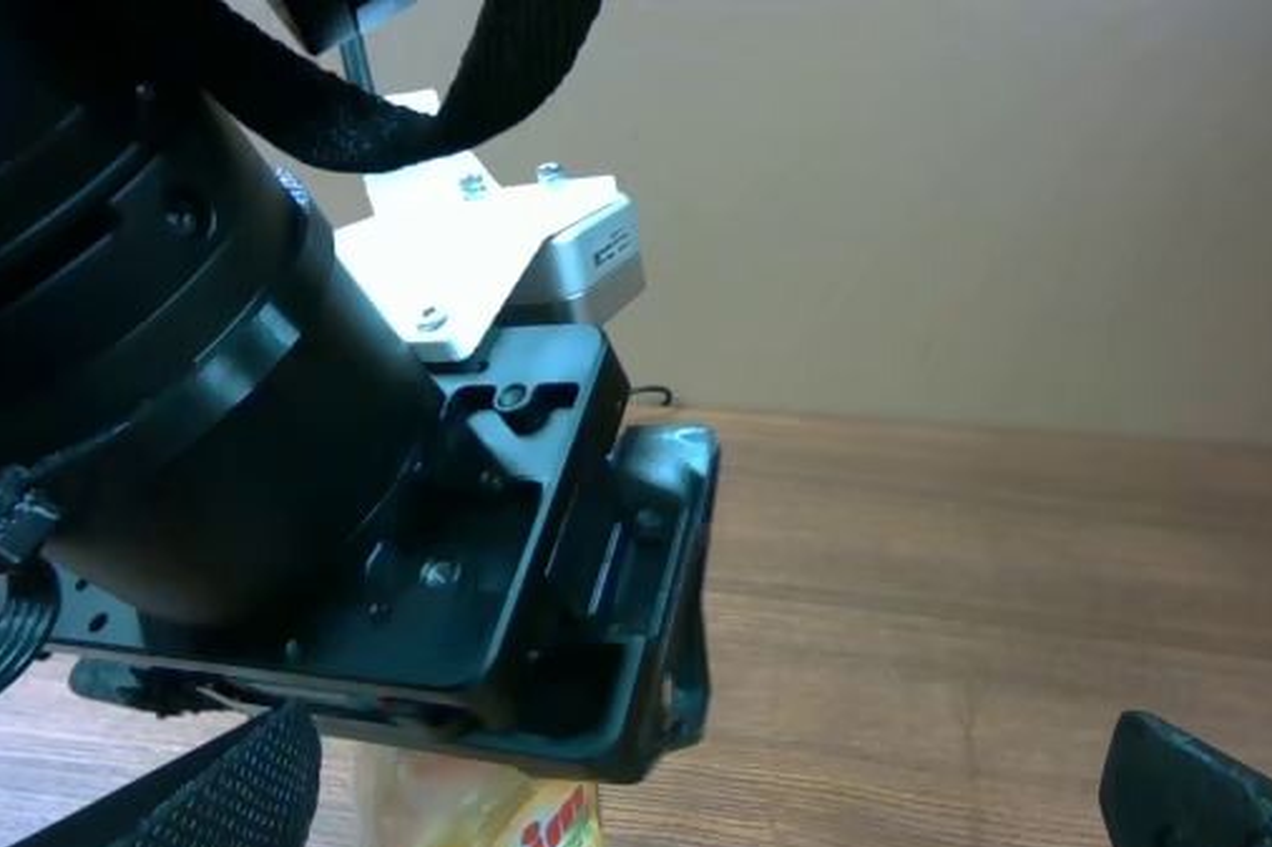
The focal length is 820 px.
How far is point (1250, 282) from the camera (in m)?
0.534
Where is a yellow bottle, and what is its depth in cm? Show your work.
Location: (481, 838)
Edges: (360, 824), (599, 824)
Apparent span = 599 − 360 = 239 px
True span ≈ 5.2 cm
Depth = focal length × true span ÷ apparent span = 820 × 5.2 ÷ 239 = 17.8 cm
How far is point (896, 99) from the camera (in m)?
0.515
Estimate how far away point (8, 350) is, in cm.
8.0
